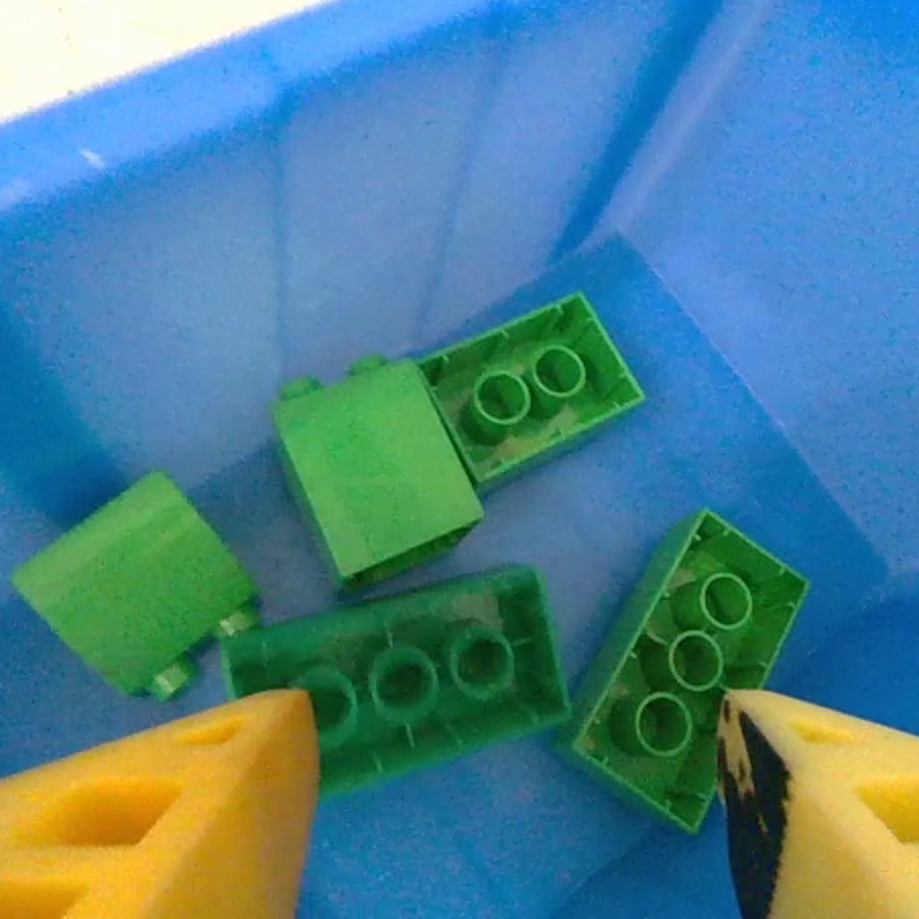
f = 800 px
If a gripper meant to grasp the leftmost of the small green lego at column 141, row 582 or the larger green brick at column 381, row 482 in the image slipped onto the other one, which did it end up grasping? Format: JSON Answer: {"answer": "the larger green brick"}
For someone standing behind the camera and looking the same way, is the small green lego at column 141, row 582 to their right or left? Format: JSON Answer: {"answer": "left"}
